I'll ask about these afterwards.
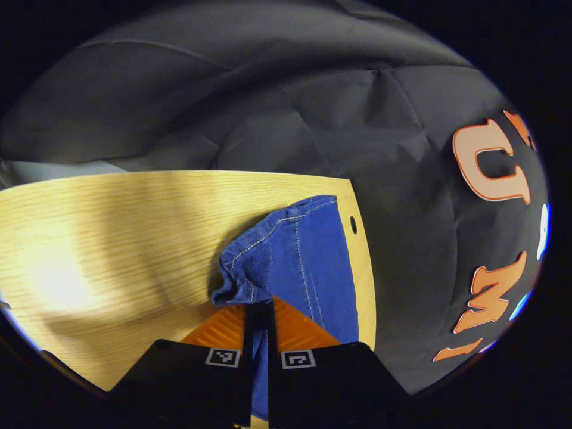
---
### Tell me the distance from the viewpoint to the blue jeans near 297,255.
23.4cm or so.

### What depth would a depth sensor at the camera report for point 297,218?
I'd estimate 25.0cm.

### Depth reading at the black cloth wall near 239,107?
53.3cm from the camera.

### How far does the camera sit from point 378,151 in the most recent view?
Approximately 58.1cm.

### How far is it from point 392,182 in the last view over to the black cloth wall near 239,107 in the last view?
Just about 59.1cm.

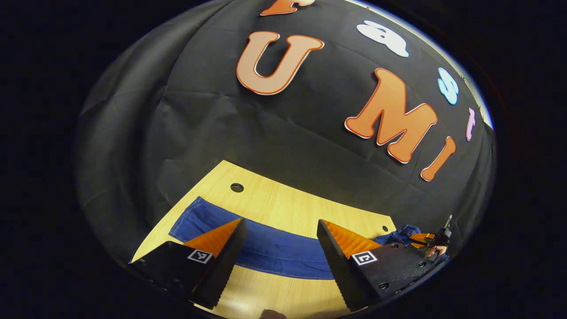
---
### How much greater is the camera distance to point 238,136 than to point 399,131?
by 21.1cm

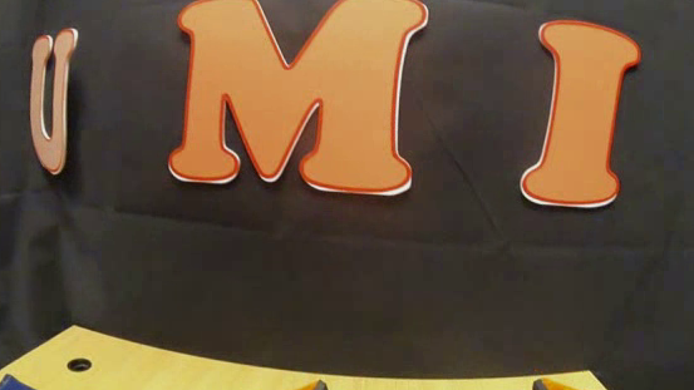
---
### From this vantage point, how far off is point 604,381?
Roughly 59.9cm.

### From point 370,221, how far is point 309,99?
It's about 20.6cm.

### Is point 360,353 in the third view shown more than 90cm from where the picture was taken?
No.

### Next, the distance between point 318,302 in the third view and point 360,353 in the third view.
Approximately 13.6cm.

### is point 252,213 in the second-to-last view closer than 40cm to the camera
No.

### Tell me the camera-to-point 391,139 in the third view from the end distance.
Approximately 53.6cm.

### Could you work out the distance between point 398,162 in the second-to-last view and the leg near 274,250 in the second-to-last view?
That's roughly 61.8cm.

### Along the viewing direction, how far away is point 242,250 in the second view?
34.2cm, roughly.

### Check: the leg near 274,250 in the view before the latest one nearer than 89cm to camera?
Yes.

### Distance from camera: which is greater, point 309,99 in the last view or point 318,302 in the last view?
Point 318,302 in the last view.

